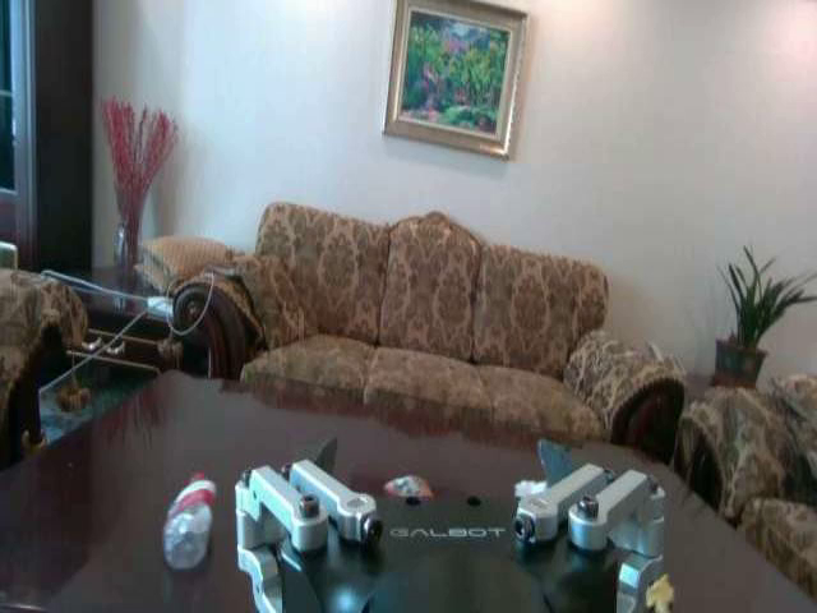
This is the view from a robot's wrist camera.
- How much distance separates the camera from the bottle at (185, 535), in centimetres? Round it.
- roughly 69 centimetres
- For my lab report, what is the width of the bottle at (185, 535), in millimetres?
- roughly 70 millimetres
